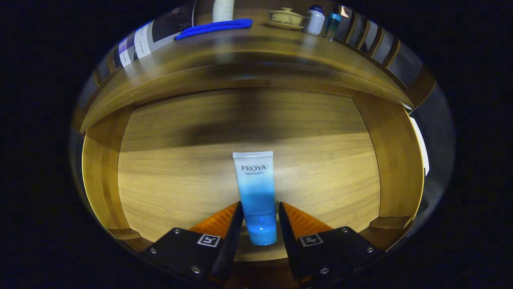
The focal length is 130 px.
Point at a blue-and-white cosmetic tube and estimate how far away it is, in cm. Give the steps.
Pixel: (257, 188)
Edges: (240, 199), (275, 197)
Size in pixels = sqrt((275 - 240)^2 + (199 - 197)^2) = 35 px
Physical size ≈ 3.4 cm
Depth = focal length * physical size / size in pixels = 130 * 3.4 / 35 = 12.6 cm
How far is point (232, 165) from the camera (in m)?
0.152
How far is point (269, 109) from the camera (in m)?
0.174
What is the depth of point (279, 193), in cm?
14.7
